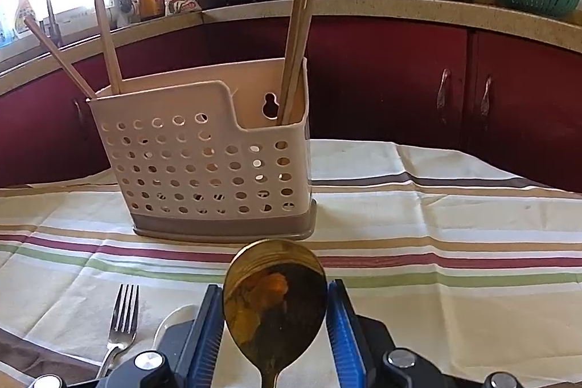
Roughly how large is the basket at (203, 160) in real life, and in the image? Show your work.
Physical span ~ 15.7 cm
Edges: (197, 67), (208, 241)
Span in pixels = sqrt((208 - 197)**2 + (241 - 67)**2) = 174 px
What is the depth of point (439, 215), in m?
0.306
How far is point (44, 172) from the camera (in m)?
0.688
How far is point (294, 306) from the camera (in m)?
0.115
